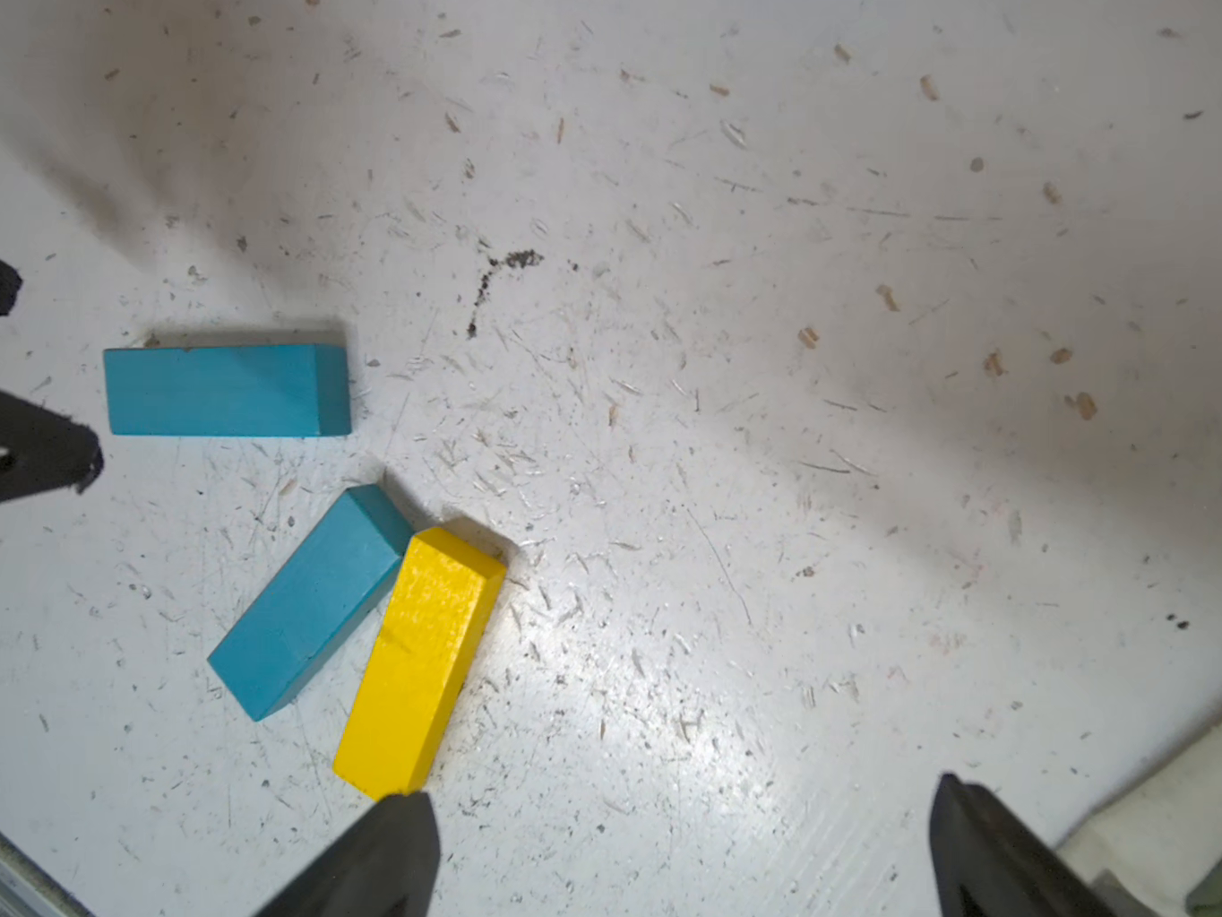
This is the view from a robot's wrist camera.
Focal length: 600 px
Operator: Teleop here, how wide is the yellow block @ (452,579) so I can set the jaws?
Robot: About 3.2 centimetres, judging by the image.
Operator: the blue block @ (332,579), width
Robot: Close to 3.1 centimetres.
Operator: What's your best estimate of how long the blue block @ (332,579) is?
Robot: It's 8.8 centimetres long.
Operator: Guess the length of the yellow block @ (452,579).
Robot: Estimated 9.2 centimetres.
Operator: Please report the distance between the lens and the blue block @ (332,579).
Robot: Roughly 20.2 centimetres.
